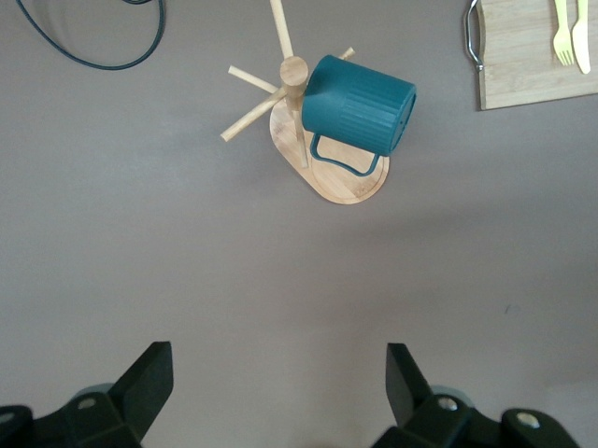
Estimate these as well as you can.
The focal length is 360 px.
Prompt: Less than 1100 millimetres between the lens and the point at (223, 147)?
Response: yes

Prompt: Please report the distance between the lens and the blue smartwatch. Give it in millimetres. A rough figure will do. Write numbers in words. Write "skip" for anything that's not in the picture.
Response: skip

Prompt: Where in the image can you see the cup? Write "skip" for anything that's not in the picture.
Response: (361, 104)

